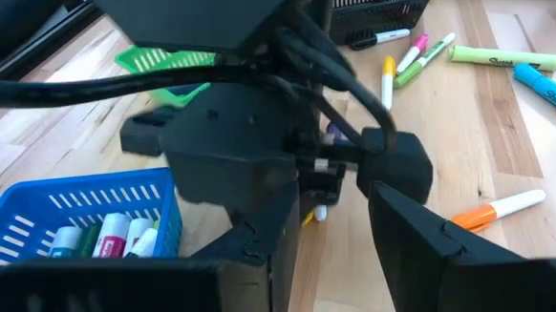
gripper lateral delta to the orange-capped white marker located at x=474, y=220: 11.4 cm right.
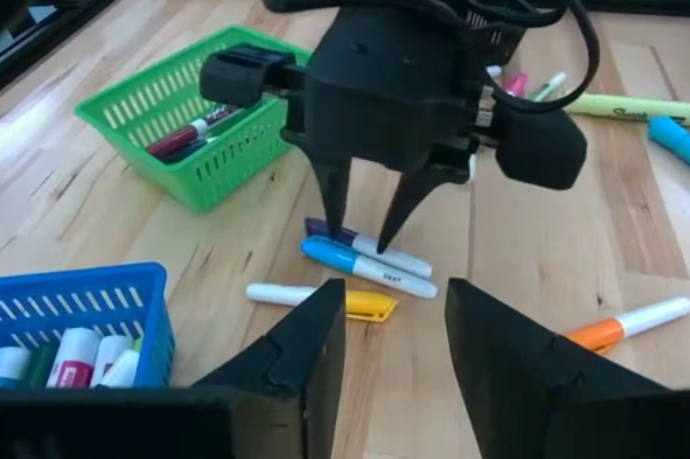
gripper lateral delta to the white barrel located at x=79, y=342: 15.2 cm left.
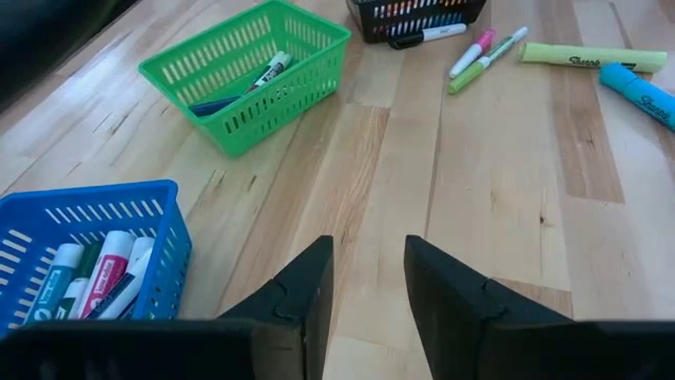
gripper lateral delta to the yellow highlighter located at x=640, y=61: 26.0 cm right.
